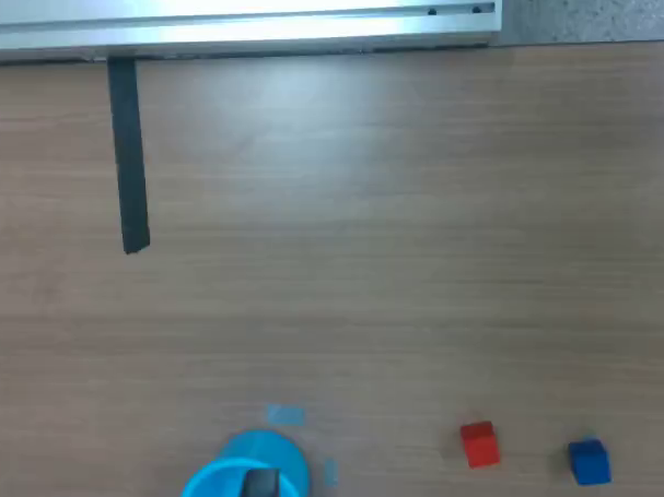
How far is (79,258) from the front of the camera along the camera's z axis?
1.883 feet

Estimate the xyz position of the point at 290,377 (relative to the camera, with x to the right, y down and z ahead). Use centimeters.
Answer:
(-3.5, 11.0, 57.0)

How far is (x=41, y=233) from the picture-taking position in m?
0.574

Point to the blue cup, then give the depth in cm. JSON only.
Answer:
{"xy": [216, 492], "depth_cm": 57.6}

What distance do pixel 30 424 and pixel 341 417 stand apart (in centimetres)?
28.1

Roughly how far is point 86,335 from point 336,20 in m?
0.339

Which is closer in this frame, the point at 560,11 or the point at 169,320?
the point at 169,320

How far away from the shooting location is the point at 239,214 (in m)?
0.553

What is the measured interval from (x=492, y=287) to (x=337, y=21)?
0.238 m

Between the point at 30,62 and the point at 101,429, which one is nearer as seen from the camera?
the point at 30,62

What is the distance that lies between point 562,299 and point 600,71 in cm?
17.6

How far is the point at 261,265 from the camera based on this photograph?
0.558 m

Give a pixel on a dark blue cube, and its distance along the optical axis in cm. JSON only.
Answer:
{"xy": [589, 460], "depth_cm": 52.5}

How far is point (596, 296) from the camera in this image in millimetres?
531

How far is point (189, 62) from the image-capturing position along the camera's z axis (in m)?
0.537

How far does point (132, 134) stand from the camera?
21.73 inches

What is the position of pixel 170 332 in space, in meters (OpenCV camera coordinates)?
(-0.139, 0.073, 0.576)

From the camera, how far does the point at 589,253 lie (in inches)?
20.72
